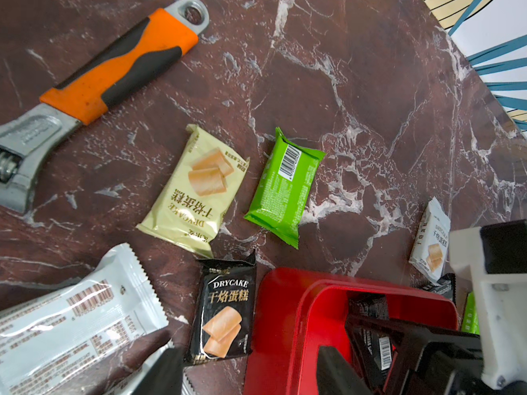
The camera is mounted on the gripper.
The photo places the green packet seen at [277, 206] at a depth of 8.3 inches.
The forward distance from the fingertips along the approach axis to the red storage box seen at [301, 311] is 2.5 inches.
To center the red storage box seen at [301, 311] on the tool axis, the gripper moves 1.3 inches right and 1.8 inches down.
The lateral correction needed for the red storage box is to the right.
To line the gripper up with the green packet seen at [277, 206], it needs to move 0.9 inches right.
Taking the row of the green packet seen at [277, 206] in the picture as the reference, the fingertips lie below it.
